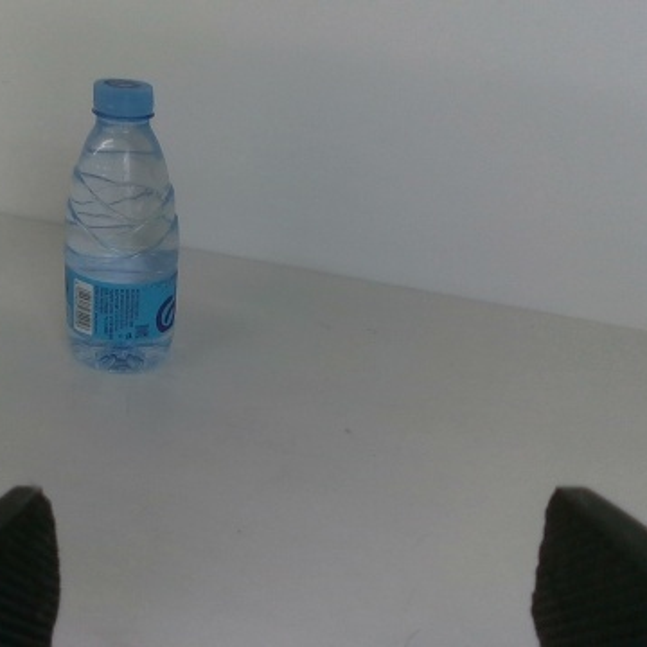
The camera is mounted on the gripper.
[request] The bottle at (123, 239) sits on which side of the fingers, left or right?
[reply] left
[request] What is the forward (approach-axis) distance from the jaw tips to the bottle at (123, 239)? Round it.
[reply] 0.33 m
